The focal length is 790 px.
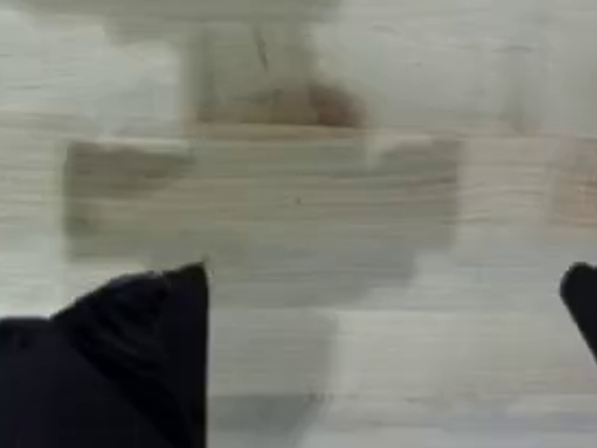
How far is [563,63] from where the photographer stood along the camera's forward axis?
404mm

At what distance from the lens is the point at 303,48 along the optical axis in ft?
1.230

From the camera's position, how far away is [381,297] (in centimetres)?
40.8

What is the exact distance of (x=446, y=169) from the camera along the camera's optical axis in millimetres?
402

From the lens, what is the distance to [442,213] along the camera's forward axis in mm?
406

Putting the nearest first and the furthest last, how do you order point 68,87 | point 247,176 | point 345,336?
point 68,87 → point 247,176 → point 345,336

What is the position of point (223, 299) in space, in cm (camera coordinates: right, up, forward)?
(-3.7, -3.8, 39.0)

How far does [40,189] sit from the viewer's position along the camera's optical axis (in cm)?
36.1

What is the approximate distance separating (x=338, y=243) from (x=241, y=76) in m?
0.096

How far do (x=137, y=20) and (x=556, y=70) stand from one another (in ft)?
0.676

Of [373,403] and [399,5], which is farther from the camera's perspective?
[373,403]

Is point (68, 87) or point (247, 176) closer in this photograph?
point (68, 87)

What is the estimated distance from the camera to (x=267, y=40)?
0.370m

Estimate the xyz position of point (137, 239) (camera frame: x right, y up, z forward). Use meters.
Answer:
(-0.078, -0.007, 0.375)

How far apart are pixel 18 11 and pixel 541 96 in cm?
25.4

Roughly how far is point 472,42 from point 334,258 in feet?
0.406

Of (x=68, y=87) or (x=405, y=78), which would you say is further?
(x=405, y=78)

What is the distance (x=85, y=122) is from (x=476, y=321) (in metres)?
0.224

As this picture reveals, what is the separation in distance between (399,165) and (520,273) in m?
0.088

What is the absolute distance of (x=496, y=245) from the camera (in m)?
0.416

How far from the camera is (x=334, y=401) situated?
0.414 meters

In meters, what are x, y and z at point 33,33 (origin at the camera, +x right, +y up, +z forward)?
(-0.120, 0.086, 0.347)

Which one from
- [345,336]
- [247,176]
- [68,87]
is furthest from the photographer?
[345,336]
